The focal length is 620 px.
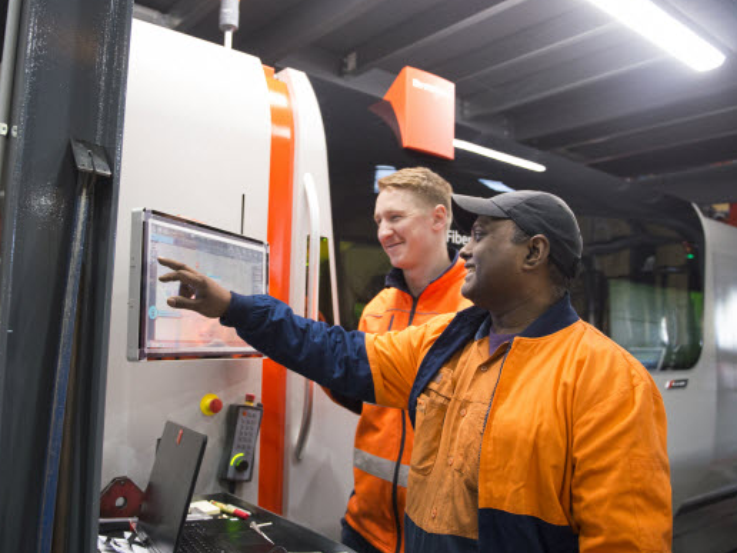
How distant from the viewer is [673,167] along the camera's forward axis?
7.91m

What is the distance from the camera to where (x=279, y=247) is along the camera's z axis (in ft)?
7.08

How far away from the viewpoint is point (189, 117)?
1961 millimetres

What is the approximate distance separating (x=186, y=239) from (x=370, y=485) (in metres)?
0.96

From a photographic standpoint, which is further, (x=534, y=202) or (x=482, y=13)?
(x=482, y=13)

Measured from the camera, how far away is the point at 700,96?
558 cm

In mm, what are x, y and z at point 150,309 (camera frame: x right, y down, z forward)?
(-561, 85, 1583)

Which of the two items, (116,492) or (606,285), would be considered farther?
(606,285)

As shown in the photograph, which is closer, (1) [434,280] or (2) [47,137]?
(2) [47,137]

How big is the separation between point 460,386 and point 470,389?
45mm

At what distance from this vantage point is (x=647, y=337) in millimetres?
4175

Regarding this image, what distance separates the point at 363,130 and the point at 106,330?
173cm

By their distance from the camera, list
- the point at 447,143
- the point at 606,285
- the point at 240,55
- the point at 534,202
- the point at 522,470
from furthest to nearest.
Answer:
1. the point at 606,285
2. the point at 447,143
3. the point at 240,55
4. the point at 534,202
5. the point at 522,470

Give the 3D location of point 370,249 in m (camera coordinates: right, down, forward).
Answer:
(0.01, -0.11, 2.50)

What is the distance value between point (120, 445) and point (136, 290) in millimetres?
535

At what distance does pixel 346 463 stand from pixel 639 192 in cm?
309

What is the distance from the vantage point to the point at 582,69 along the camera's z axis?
16.5 feet

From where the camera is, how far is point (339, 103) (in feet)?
8.11

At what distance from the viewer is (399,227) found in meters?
2.05

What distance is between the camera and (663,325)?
14.2ft

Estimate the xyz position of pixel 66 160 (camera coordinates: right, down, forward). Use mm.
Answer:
(-488, -187, 988)

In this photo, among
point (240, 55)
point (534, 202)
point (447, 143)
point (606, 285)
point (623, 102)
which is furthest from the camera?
point (623, 102)

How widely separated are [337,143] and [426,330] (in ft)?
3.15
